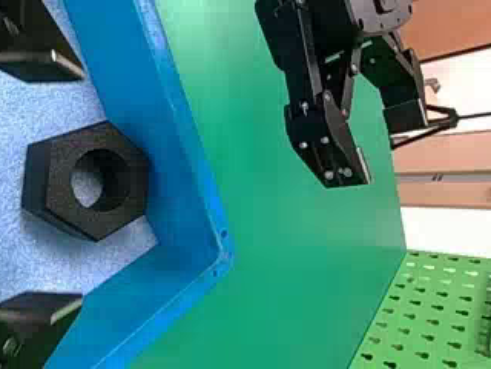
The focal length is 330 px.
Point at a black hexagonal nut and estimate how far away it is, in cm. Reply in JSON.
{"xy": [97, 143], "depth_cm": 26.8}
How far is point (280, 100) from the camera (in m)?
0.536
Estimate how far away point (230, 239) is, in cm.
31.3
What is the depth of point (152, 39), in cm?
26.4
